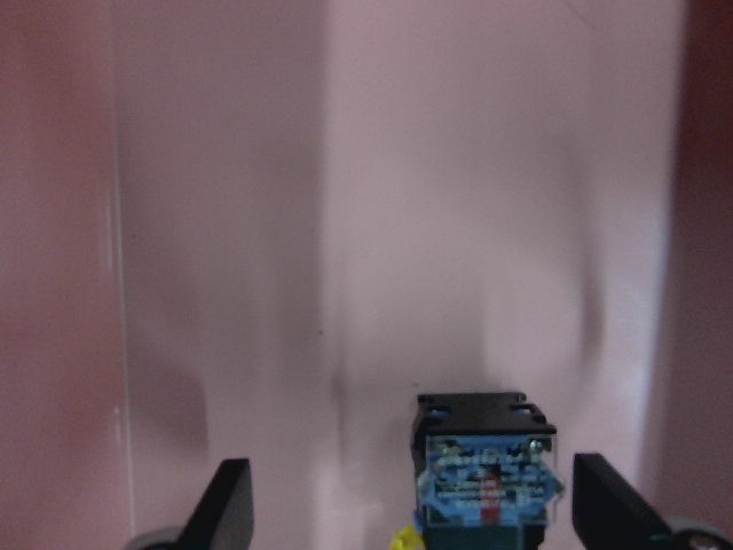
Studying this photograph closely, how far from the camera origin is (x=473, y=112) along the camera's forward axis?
0.469 ft

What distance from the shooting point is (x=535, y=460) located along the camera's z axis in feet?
0.424

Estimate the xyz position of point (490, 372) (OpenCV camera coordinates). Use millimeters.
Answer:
(36, 28, 155)

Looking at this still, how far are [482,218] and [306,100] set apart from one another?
0.058m

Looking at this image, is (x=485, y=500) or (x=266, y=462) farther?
(x=266, y=462)

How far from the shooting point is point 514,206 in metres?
0.147

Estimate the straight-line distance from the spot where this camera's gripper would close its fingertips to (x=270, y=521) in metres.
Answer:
0.045

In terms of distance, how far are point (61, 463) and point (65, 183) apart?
6.9cm

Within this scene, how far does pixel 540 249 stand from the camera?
14.9 centimetres

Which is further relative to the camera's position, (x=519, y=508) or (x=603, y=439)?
(x=603, y=439)

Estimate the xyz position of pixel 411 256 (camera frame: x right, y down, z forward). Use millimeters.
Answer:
(12, -6, 149)

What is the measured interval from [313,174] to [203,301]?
48 millimetres

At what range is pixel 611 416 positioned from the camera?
157mm

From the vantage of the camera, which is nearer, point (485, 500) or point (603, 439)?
point (485, 500)

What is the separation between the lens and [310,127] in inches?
5.65

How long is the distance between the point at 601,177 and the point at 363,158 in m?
0.065

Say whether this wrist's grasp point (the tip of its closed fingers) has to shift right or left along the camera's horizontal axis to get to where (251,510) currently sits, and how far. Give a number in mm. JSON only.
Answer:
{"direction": "left", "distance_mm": 44}

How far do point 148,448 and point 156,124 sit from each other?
9.4cm

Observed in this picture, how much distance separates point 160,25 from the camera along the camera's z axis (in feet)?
0.457

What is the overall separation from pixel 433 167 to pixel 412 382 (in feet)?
0.202

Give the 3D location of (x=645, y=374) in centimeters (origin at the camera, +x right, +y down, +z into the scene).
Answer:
(8.1, 2.8, 15.4)

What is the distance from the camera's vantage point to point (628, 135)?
0.144 metres

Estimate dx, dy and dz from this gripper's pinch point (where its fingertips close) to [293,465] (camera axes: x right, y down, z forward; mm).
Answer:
(-34, -1, -1)

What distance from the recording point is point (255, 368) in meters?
0.154
